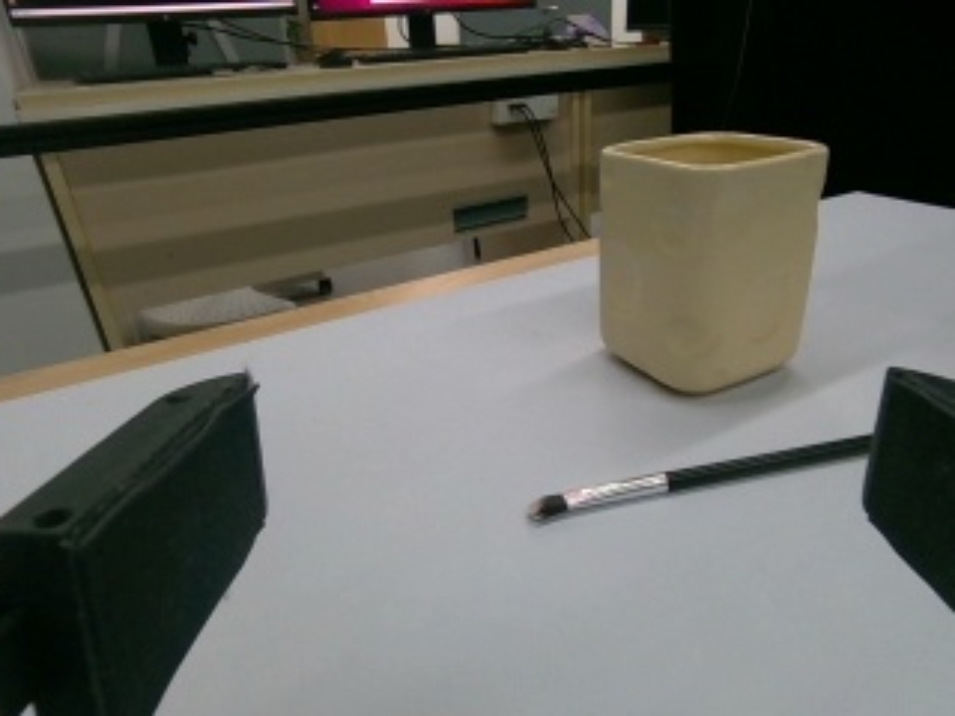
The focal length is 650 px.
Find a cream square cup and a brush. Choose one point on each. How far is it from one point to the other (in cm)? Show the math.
Cream square cup: at (708, 195), depth ≈ 26.2 cm
Brush: at (553, 505), depth ≈ 24.0 cm
Gap in the image plane ≈ 13.7 cm
Depth gap = 26.2 − 24.0 = 2.2 cm
Straight-line distance = √(gap in the image plane² + depth gap²) = √(13.7² + 2.2²) = 13.9 cm
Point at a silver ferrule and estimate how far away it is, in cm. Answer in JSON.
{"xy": [646, 484], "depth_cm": 24.9}
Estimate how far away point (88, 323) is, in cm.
125.6
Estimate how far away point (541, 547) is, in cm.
22.7
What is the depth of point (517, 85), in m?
1.21
